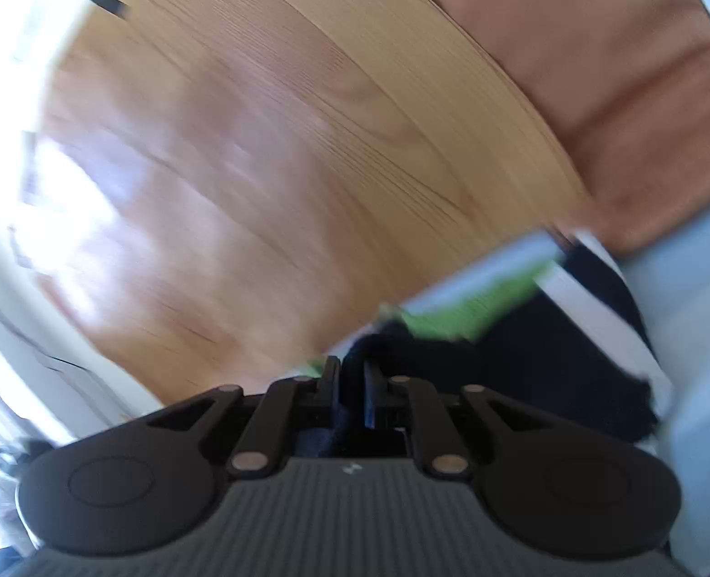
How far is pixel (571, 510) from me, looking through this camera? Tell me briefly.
Pixel (571, 510) sits 40 millimetres from the camera.

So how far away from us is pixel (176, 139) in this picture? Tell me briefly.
In this image, the depth of pixel (176, 139) is roughly 278 millimetres.

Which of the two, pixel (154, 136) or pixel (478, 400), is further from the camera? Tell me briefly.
Between pixel (154, 136) and pixel (478, 400), the more distant from the lens is pixel (154, 136).

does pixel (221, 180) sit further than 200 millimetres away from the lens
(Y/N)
Y.

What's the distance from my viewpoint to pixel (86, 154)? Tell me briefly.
The range from the camera to pixel (86, 154) is 294 millimetres.

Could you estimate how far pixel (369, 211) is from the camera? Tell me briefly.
Relative to the camera, pixel (369, 211) sits at a depth of 283 millimetres.

